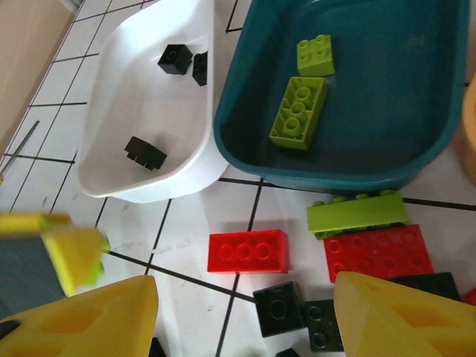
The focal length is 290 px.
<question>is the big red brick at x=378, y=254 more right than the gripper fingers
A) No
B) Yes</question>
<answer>B) Yes</answer>
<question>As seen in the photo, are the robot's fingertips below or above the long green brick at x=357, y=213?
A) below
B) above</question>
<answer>A) below</answer>
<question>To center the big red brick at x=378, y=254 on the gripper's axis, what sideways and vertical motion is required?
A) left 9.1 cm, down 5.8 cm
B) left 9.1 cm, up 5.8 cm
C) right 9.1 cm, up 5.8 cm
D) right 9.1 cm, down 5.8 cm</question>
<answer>D) right 9.1 cm, down 5.8 cm</answer>
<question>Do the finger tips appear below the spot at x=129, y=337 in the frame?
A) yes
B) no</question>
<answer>B) no</answer>
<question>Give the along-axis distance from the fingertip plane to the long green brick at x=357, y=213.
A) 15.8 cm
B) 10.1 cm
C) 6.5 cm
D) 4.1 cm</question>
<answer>B) 10.1 cm</answer>
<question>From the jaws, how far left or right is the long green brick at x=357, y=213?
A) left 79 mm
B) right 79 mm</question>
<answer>B) right 79 mm</answer>
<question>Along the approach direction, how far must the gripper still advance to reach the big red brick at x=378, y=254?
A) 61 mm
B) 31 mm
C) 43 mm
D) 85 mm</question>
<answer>D) 85 mm</answer>
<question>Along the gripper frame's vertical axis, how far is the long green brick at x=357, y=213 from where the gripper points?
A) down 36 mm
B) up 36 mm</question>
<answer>A) down 36 mm</answer>
